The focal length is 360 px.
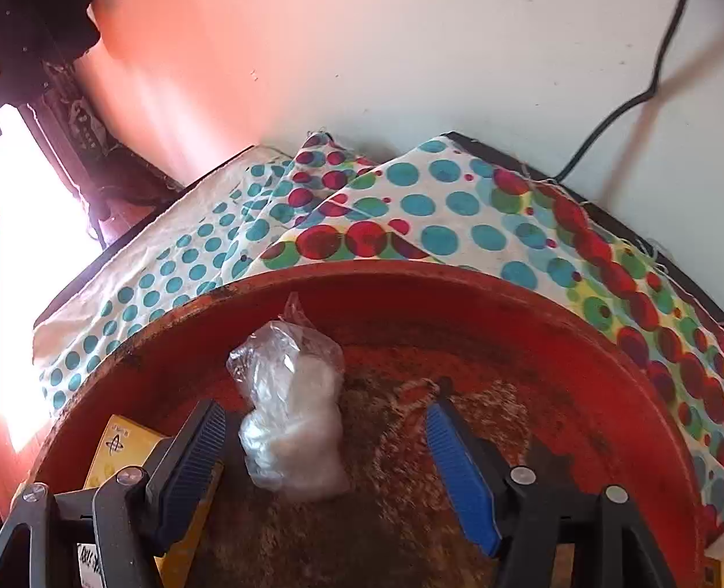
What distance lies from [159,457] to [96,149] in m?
2.190

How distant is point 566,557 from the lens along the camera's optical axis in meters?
0.108

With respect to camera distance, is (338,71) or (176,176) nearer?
(338,71)

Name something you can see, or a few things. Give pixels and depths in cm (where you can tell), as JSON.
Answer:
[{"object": "clear plastic bag", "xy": [294, 411]}, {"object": "worn red basin", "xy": [528, 313], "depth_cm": 14.7}, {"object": "yellow box", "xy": [124, 446], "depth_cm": 11.6}, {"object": "black cable", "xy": [632, 101]}]

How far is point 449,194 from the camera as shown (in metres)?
0.246

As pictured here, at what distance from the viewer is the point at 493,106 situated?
267mm

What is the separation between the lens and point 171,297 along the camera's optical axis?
1.261 ft

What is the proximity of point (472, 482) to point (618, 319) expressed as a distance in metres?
0.179

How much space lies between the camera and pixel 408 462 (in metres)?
0.145

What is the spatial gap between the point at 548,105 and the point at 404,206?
0.155 metres

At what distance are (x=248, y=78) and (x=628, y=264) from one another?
54.4cm

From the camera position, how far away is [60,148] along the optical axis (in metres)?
0.759

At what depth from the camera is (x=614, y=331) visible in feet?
0.590

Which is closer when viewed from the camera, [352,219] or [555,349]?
[555,349]

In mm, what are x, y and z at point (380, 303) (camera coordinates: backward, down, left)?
(-166, 4, -9)

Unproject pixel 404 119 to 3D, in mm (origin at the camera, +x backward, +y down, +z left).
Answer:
(-344, -186, -49)

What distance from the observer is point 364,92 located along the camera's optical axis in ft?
1.153

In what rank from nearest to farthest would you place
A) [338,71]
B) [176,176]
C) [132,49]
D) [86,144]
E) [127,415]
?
[127,415], [338,71], [132,49], [176,176], [86,144]
